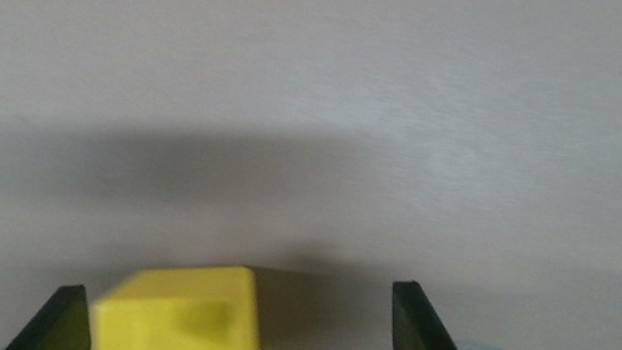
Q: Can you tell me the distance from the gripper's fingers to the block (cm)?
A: 3.1
